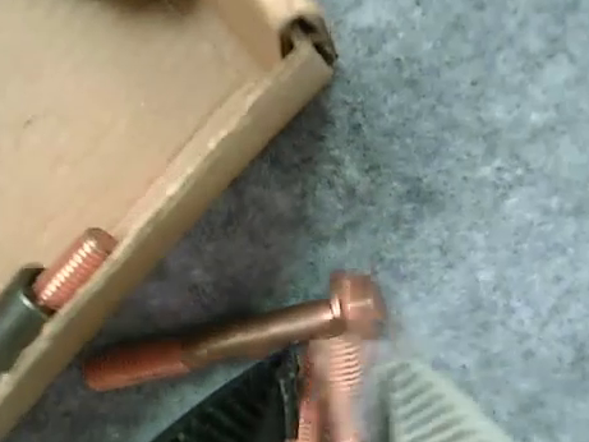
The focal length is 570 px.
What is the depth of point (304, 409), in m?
0.126
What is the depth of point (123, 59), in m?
0.124
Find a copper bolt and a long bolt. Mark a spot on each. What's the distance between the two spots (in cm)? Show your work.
Copper bolt: pixel (353, 307), depth ≈ 12.6 cm
Long bolt: pixel (55, 285), depth ≈ 12.4 cm
Difference across the image ≈ 6.4 cm
Depth difference = 12.6 − 12.4 = 0.2 cm
Straight-line distance = √(difference across the image² + depth difference²) = √(6.4² + 0.2²) = 6.4 cm
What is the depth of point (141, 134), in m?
0.128
